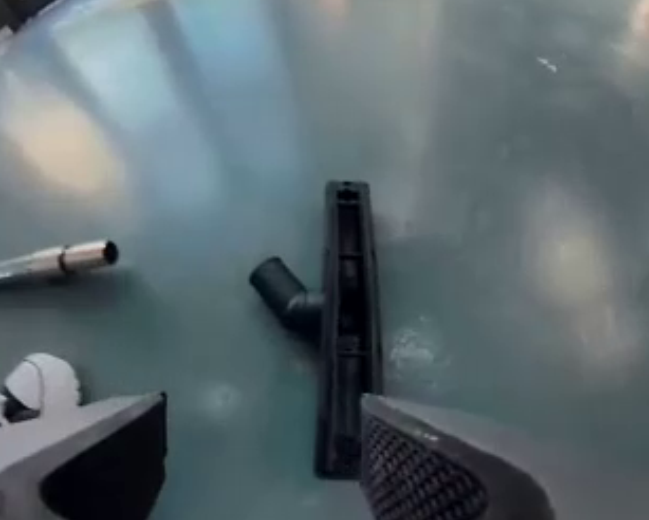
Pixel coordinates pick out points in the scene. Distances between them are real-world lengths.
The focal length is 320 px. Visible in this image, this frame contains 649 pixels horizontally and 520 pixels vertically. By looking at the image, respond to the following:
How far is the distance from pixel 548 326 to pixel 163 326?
426mm

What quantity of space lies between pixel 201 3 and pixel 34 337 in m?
0.943

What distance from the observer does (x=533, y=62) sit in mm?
485

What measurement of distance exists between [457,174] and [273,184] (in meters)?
0.239

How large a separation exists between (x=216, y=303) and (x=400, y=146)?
0.315 meters

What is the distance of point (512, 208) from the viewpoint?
0.375 metres

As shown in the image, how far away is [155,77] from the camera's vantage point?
1.885 feet

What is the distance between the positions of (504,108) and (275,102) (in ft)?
1.168

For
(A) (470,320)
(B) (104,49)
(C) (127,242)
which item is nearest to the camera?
(A) (470,320)

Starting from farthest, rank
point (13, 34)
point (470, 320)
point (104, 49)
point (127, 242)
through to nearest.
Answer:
point (13, 34) > point (104, 49) > point (127, 242) > point (470, 320)

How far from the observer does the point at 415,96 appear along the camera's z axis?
46.6 centimetres

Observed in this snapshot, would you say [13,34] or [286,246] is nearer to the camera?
[286,246]

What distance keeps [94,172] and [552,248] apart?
2.319 feet

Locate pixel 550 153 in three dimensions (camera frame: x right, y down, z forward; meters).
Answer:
(0.318, -0.141, 0.405)

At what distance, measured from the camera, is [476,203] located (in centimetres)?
38.1

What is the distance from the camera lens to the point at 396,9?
0.581m

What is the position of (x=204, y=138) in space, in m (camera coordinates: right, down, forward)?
(-0.190, -0.198, 0.472)

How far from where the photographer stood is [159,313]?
35.6cm

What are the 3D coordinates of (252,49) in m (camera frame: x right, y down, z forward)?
(-0.131, -0.427, 0.564)

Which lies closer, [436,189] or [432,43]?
[436,189]

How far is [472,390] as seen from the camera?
295 millimetres

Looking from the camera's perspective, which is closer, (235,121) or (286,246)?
(286,246)

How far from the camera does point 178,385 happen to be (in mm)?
318
